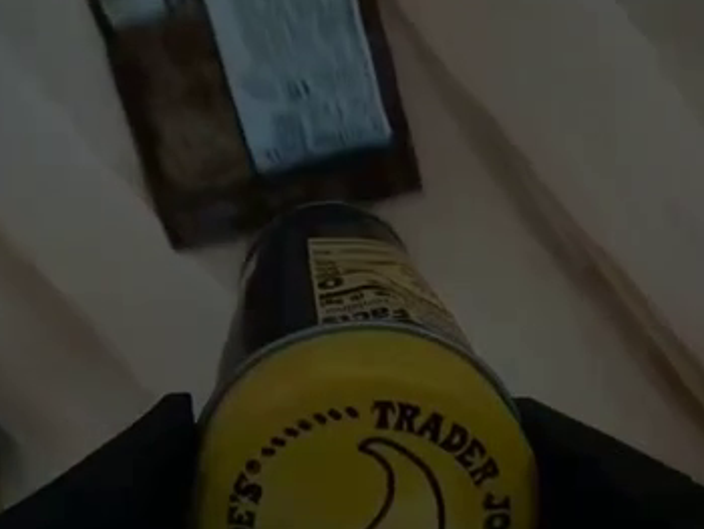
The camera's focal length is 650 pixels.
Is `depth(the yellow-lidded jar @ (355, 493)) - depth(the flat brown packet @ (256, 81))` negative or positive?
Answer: negative
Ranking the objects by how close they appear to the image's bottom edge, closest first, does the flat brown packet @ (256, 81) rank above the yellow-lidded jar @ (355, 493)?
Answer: no
